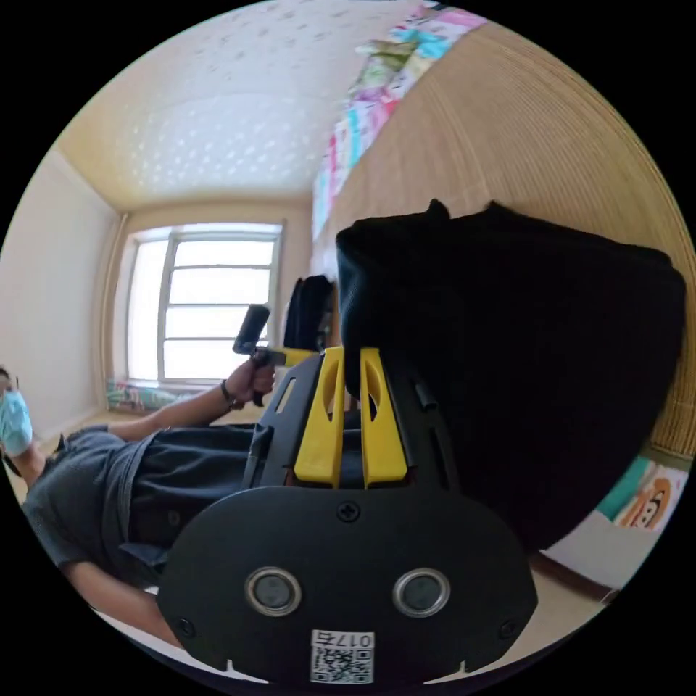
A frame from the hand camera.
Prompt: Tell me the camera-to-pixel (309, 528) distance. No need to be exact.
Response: 4 cm

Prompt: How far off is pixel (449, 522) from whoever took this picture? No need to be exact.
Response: 4 cm

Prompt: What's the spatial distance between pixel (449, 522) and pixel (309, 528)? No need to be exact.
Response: 4 cm

